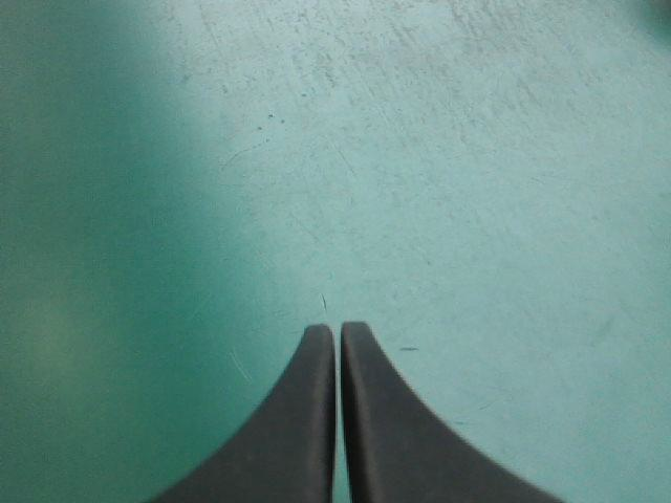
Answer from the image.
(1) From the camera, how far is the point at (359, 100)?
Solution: Looks like 14.6 inches.
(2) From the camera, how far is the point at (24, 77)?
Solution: Looks like 15.9 inches.
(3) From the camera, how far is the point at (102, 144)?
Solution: Looks like 14.2 inches.
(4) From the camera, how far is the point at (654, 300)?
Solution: Looks like 10.8 inches.
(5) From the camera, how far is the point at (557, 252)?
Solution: Looks like 11.5 inches.
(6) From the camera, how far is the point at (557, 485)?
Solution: Looks like 9.0 inches.
